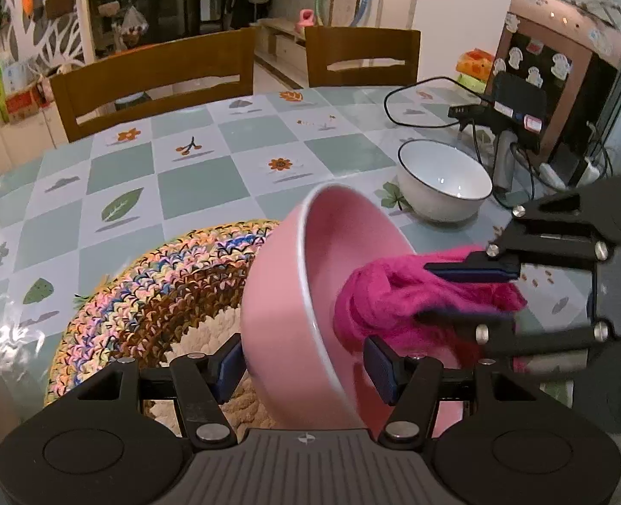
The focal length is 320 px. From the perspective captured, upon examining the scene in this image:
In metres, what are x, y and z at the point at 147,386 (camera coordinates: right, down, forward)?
(-0.050, 0.041, 0.084)

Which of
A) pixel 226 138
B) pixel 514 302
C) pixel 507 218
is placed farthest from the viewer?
pixel 226 138

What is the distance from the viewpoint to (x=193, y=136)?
16.92 inches

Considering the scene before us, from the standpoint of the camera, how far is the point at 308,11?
2408mm

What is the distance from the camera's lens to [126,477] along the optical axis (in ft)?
0.125

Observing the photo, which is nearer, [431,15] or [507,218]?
[507,218]

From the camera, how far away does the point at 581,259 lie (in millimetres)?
113

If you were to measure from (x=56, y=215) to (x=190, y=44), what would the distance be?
409 mm

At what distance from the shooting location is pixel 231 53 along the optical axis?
533 mm

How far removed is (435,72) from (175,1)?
414.7cm

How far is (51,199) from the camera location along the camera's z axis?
328 mm

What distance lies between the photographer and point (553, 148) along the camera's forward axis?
41.3 cm

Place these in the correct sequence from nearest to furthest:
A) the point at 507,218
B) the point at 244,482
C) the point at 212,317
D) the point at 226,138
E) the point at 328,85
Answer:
the point at 244,482
the point at 212,317
the point at 507,218
the point at 226,138
the point at 328,85

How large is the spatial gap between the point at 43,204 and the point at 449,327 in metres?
0.477

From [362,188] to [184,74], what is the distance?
446 millimetres

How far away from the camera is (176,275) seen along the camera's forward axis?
25.9cm

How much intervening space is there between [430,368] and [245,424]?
140 mm

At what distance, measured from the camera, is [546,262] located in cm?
13.1

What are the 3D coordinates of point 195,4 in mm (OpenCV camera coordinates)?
(-1540, -3398, 3201)

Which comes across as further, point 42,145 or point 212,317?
point 42,145

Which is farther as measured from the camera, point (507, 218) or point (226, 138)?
point (226, 138)

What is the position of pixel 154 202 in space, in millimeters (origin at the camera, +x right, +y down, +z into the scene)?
(-176, -58, 332)

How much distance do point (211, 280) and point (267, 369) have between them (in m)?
0.165
